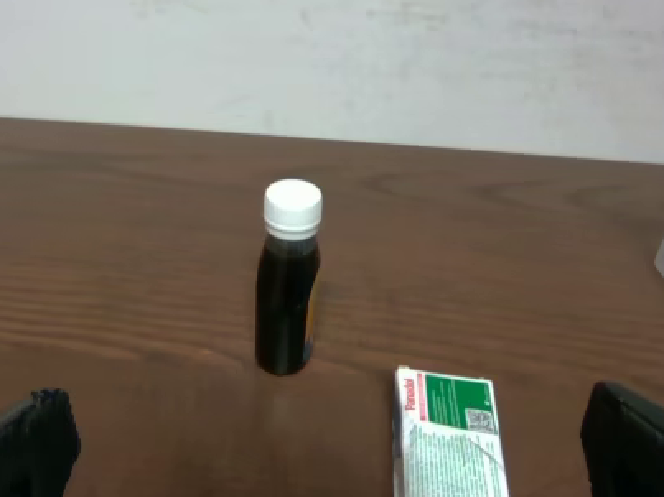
Let me know whether the white cap seen at column 292, row 195 exceeds 0.04 m in width. -> Nope
Let me know whether the small dark bottle seen at column 289, row 265 exceeds 0.07 m in width. -> Nope
Find the distance between the small dark bottle seen at column 289, row 265 and the green-and-white box seen at column 450, row 476. Answer in m. -> 0.124
Check which of the green-and-white box seen at column 450, row 476 and the white cap seen at column 292, row 195 is farther from the camera. -> white cap
Give the depth of the small dark bottle seen at column 289, row 265 relative to the camera. Answer in m. -> 0.281
